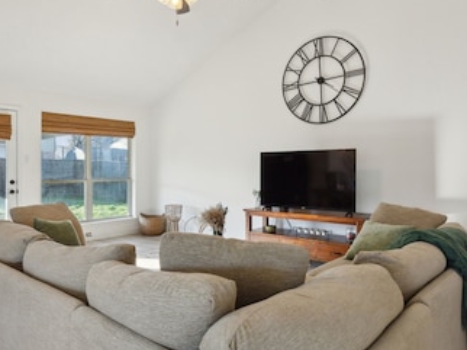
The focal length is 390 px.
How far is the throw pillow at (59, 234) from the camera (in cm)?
273.8
